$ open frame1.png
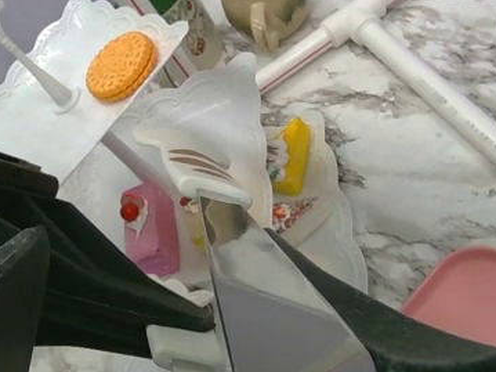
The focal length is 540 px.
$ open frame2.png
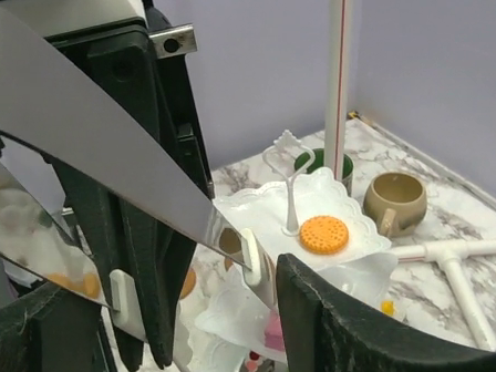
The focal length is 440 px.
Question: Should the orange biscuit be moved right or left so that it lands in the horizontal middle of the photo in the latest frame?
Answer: left

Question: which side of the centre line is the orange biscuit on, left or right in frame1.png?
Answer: left

